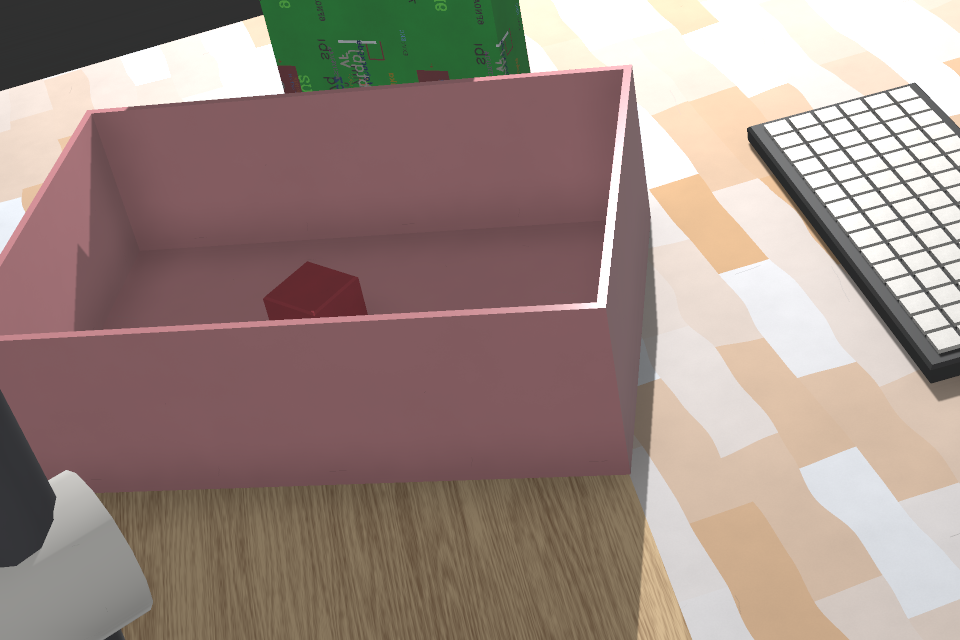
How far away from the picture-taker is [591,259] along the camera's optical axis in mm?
1112

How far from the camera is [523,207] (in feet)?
3.77

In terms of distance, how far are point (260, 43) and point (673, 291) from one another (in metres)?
0.55

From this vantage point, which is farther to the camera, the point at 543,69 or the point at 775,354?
the point at 543,69

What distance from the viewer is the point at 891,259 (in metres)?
1.04

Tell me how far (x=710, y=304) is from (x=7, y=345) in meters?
0.43

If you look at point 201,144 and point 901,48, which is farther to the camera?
point 901,48

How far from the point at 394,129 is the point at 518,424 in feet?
0.92

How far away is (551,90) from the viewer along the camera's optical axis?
3.569 ft

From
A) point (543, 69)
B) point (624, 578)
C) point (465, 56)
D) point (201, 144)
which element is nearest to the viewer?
point (624, 578)

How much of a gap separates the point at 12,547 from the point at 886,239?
59.0cm

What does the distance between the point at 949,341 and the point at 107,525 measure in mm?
501

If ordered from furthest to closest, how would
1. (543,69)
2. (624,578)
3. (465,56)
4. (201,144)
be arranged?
(543,69), (465,56), (201,144), (624,578)

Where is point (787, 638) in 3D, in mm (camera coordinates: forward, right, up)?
(830, 154, -160)

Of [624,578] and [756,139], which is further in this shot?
[756,139]

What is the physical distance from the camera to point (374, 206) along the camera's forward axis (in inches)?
45.79

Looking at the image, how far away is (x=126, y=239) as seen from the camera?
3.909 feet

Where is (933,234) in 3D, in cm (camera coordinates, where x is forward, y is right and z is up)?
(104.9, 28.8, 5.4)

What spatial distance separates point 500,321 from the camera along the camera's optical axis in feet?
2.91

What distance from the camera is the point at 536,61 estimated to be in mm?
1352

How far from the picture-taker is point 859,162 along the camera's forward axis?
1127 mm

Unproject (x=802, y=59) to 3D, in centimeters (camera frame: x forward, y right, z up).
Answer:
(128.4, 25.0, 20.2)

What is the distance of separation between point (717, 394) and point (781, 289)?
0.11m
